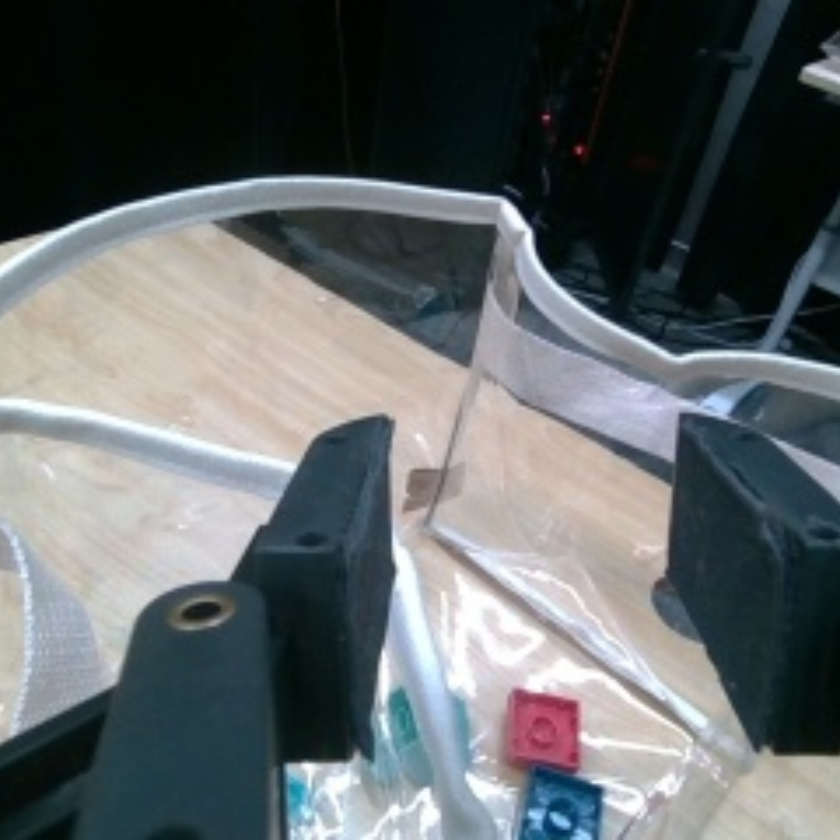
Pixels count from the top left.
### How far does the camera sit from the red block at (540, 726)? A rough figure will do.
33 cm

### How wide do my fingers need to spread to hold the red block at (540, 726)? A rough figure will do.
3 cm

